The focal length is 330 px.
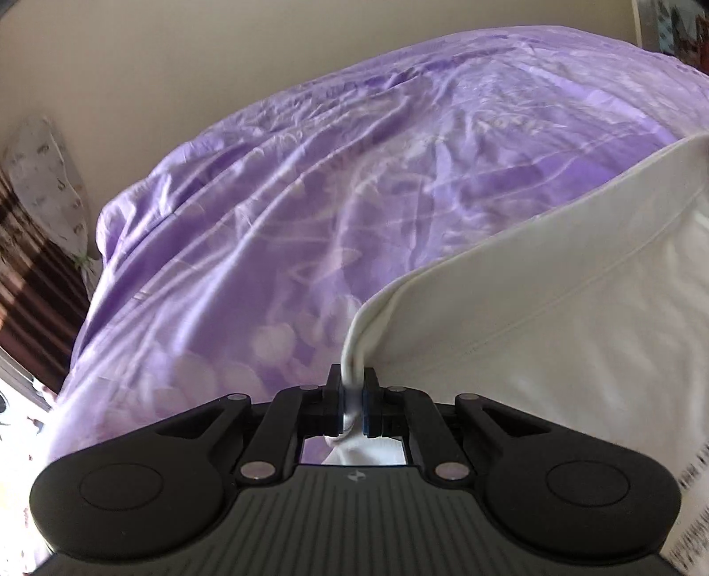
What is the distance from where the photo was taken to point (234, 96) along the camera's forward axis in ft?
4.027

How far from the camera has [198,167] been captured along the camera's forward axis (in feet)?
1.487

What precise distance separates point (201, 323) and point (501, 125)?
386 millimetres

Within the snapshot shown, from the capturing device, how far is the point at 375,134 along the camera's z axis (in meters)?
0.394

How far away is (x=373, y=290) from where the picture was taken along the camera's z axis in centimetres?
22.5

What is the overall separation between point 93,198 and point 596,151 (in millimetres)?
1893

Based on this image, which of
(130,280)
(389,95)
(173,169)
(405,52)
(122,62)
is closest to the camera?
(130,280)

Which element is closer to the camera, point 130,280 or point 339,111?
point 130,280

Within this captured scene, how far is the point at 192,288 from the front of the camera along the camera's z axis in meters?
0.255

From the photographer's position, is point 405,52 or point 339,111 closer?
point 339,111

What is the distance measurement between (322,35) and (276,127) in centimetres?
105.4

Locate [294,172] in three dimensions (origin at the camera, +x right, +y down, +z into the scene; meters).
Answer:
(-0.069, -0.139, 0.355)

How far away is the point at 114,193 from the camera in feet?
4.181

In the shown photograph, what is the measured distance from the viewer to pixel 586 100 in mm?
337

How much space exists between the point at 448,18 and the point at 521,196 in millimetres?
1667

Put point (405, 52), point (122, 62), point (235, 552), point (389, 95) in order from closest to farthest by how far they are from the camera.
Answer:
point (235, 552), point (389, 95), point (405, 52), point (122, 62)

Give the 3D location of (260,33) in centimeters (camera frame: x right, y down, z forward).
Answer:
(-41.4, -115.4, 107.3)

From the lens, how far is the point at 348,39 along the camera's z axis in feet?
3.921

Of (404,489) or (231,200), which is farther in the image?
(231,200)

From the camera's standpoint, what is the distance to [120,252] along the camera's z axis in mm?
379

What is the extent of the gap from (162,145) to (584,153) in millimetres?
1601

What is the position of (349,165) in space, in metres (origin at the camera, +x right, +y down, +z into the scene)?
(-0.005, -0.141, 0.342)

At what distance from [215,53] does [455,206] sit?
145.3cm
